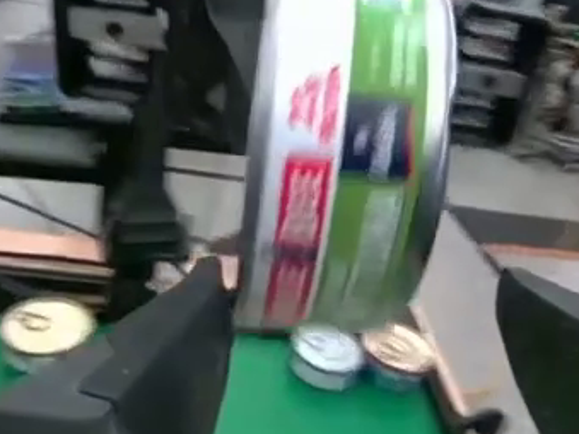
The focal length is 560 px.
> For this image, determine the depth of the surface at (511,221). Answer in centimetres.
331.2
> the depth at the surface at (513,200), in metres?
3.595
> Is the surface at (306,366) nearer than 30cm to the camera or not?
no
